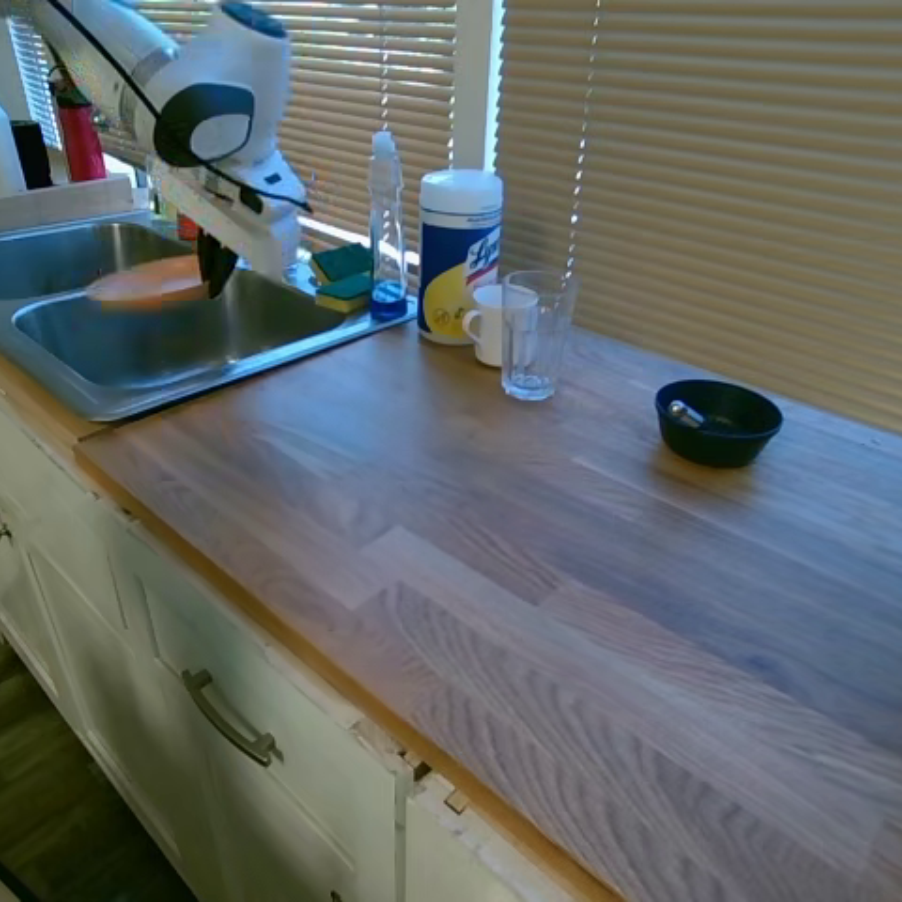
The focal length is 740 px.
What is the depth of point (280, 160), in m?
0.797
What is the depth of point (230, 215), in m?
0.825
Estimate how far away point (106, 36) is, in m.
0.649
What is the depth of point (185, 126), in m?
0.647
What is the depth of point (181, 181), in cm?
84.0
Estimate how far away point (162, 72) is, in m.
0.635
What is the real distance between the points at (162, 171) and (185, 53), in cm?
22.3
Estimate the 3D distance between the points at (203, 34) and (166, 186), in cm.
23.7
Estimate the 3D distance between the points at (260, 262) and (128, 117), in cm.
21.4
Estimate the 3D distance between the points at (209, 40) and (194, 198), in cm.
21.5
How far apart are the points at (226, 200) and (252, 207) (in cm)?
4.7
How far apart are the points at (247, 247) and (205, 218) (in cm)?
6.4
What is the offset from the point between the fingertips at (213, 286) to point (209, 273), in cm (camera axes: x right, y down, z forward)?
0.2, -1.0, -2.7
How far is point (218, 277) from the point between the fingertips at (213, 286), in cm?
3.8
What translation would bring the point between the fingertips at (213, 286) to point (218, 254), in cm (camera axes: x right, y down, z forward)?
2.1, -2.5, -5.7
